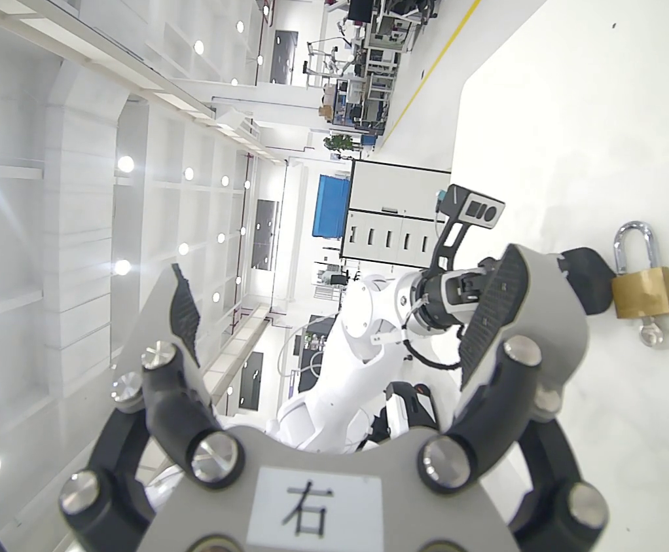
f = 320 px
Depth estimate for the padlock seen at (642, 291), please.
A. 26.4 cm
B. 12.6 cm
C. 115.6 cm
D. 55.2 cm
A
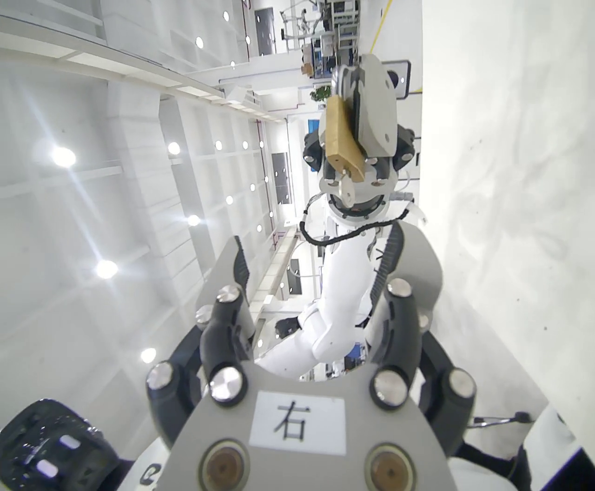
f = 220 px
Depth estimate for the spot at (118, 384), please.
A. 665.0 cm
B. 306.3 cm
B
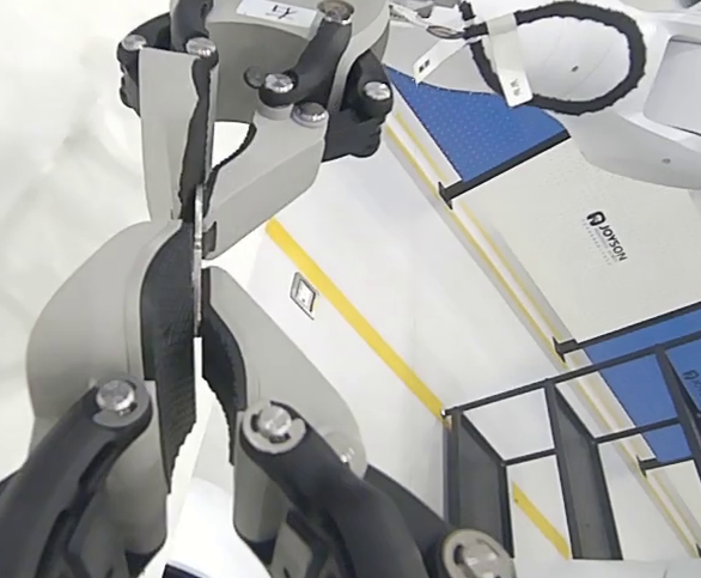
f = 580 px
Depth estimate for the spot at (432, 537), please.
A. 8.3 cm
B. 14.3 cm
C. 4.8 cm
A
